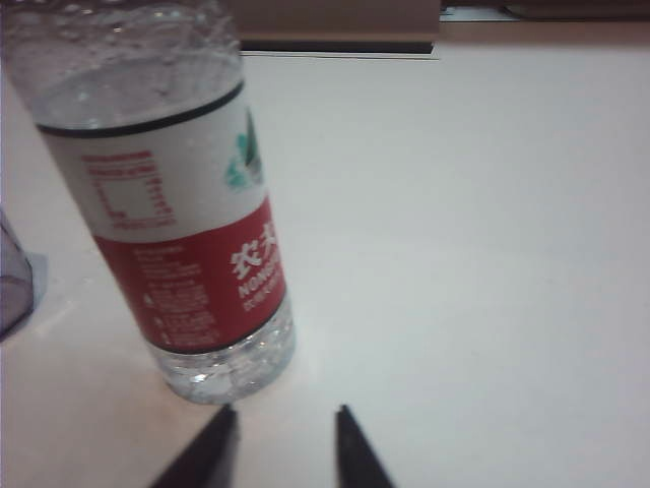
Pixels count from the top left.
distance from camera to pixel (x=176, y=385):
190mm.
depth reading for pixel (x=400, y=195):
314mm.
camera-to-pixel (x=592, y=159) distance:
333mm.
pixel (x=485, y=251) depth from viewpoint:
264mm.
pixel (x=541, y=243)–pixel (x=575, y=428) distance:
115mm.
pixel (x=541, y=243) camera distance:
266mm.
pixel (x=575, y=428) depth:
180mm.
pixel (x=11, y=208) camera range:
339mm.
